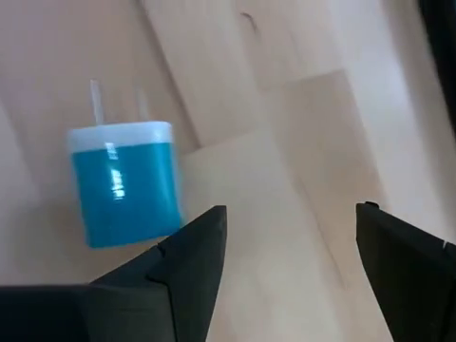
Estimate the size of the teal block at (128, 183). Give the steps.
Real size ~ 3.5 cm
Opposite edges: (117, 125), (140, 240)
Size in the image = sqrt((140 - 117)**2 + (240 - 125)**2) = 117 px
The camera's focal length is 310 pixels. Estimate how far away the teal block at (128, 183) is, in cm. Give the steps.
Depth = focal length * real size / size in the image = 310 * 3.5 / 117 = 9.3 cm
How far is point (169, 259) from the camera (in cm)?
6.7
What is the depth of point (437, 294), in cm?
6.4
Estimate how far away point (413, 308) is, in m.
0.072
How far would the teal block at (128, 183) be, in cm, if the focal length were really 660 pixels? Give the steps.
Depth = focal length * real size / size in the image = 660 * 3.5 / 117 = 19.7 cm
